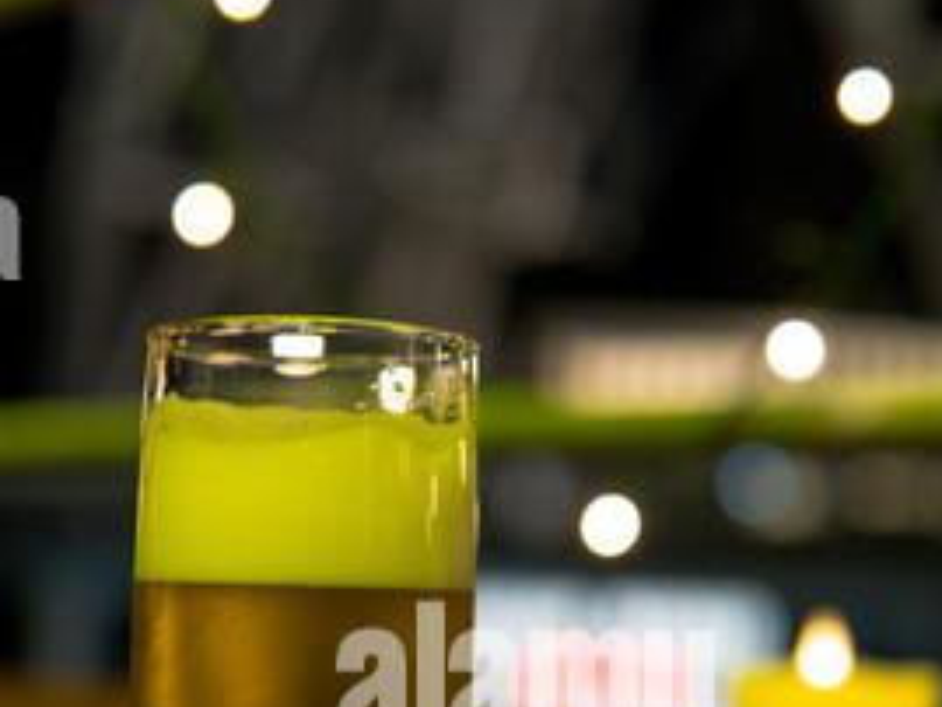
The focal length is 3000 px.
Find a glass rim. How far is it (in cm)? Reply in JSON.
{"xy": [327, 327], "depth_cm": 55.2}
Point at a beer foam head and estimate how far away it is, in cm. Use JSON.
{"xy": [302, 498], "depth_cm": 55.2}
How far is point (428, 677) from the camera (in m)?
0.55
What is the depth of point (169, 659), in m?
0.55
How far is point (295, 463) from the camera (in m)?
0.55
